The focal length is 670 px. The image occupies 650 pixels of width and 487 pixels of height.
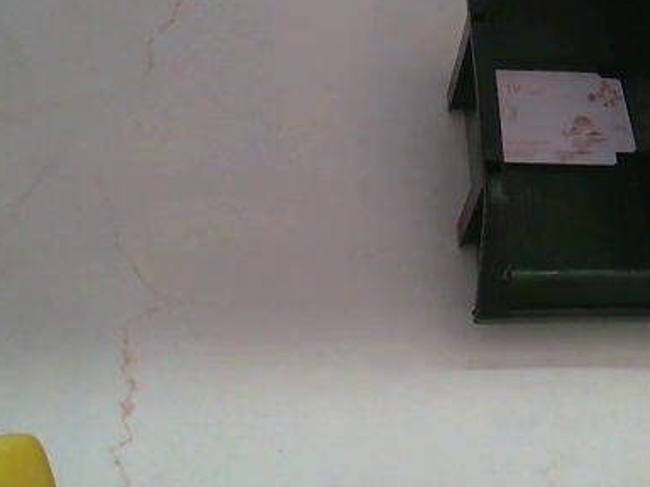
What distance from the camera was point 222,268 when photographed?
0.359 meters

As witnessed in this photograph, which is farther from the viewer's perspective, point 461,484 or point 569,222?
point 569,222

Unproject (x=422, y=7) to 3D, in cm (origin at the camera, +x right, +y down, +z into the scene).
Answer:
(6.5, -15.7, 43.3)

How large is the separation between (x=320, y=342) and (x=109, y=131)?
179 mm

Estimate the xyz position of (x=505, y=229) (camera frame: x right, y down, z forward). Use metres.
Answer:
(0.081, -0.006, 0.293)

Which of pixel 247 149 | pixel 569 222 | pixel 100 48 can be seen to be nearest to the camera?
pixel 569 222

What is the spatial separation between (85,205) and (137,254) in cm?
4.4

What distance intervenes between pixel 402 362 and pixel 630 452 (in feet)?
0.387

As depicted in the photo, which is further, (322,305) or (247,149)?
(247,149)

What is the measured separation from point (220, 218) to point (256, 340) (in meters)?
0.073

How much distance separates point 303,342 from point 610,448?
15.8 cm

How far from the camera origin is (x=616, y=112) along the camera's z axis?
0.386 metres

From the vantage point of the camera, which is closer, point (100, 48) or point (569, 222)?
point (569, 222)

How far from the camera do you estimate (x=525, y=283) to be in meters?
0.305

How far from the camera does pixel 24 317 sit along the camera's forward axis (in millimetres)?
351

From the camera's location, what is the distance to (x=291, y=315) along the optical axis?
1.140 ft

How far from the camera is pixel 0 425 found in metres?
0.329

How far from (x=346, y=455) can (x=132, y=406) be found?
0.346ft

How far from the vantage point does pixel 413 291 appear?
0.351m

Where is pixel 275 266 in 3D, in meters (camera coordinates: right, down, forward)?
(-0.026, 0.012, 0.359)

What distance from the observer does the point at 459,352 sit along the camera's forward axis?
1.105 ft

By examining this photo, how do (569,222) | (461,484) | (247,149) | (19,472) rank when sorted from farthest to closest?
(247,149)
(569,222)
(461,484)
(19,472)

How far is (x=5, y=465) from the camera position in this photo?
0.089 meters
